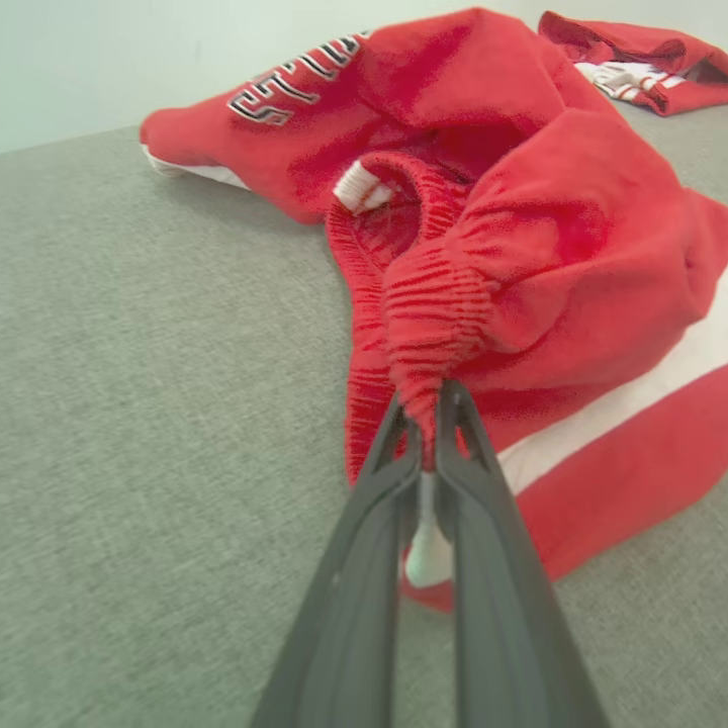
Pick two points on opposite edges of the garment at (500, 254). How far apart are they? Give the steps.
Physical size ≈ 19.7 cm
Opposite edges: (362, 33), (664, 517)
Size in the image = √((664 - 362)² + (517 - 33)²) = 570 px
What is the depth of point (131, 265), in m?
0.192
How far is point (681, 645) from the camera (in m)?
0.133
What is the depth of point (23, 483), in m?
0.132
